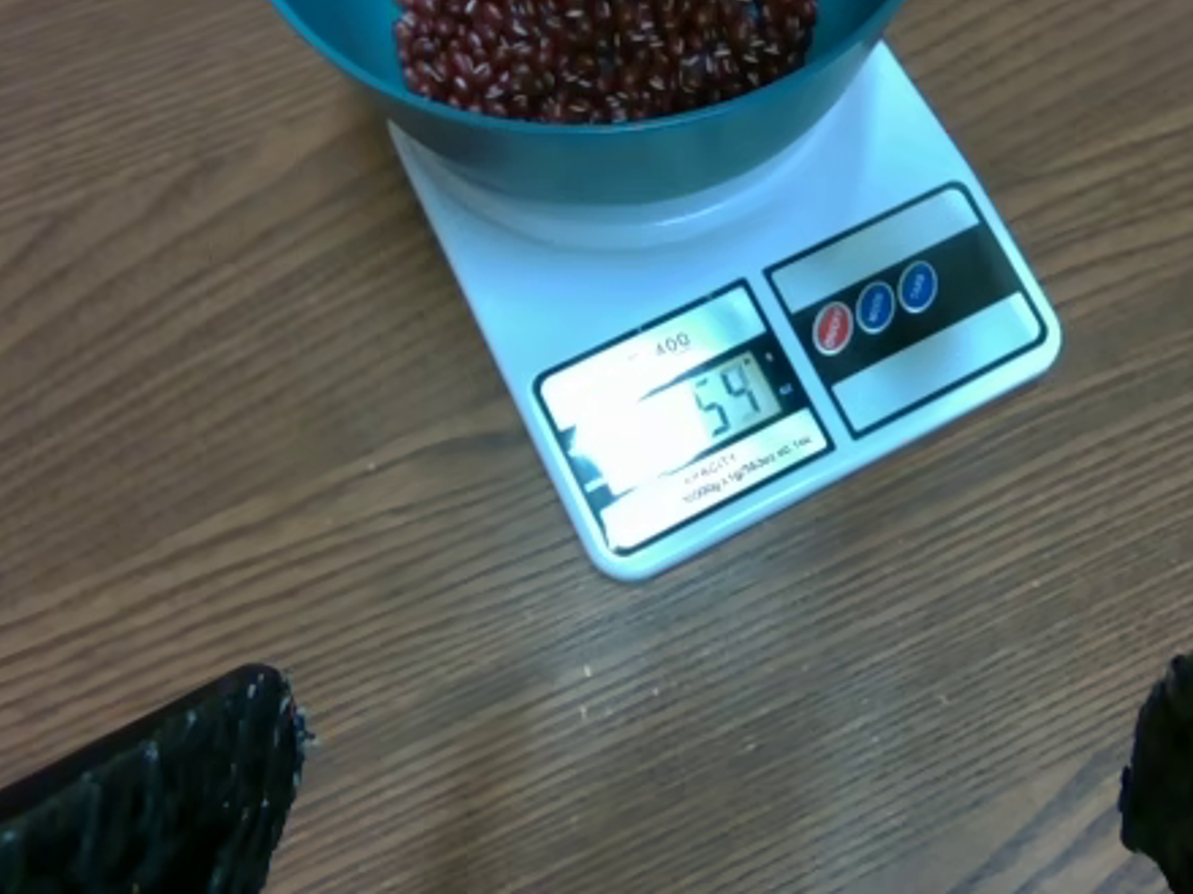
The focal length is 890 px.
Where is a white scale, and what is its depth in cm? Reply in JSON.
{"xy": [743, 332], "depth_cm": 25.1}
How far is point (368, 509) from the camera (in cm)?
25.5
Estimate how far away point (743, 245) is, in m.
0.257
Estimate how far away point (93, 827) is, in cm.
6.7
